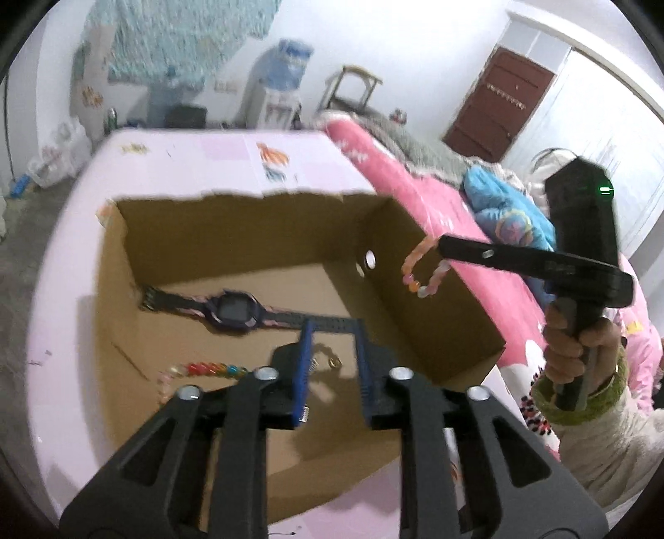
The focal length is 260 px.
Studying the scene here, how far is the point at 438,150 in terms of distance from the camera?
0.787m

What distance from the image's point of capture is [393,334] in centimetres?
29.7

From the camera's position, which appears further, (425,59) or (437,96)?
(437,96)

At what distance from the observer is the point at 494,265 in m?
0.148

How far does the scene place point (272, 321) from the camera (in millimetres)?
245

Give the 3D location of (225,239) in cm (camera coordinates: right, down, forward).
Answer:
(-10.0, -2.3, 22.1)

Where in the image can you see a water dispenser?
(277,83)

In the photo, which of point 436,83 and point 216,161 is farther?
point 436,83

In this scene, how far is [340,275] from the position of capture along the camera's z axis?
0.328 m

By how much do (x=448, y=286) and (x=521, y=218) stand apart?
1.620 ft

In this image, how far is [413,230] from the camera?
10.79 inches

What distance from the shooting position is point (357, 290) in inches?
12.74

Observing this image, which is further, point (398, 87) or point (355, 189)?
point (398, 87)

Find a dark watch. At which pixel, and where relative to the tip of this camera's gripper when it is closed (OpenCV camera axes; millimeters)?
(231, 313), offset (-96, 11, 94)

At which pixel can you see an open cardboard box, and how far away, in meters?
(249, 231), 0.229 meters

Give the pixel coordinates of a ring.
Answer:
[335, 362]

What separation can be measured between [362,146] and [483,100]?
266.3 cm

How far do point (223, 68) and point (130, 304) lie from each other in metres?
1.805

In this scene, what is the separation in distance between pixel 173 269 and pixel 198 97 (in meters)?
1.762

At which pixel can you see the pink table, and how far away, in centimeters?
[231, 154], 43.7 centimeters

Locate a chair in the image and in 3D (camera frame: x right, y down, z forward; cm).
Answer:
(352, 87), at (15.5, -146.3, 174.8)

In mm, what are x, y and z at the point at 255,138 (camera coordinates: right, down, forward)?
(-176, -283, 508)

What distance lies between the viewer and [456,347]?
235 millimetres
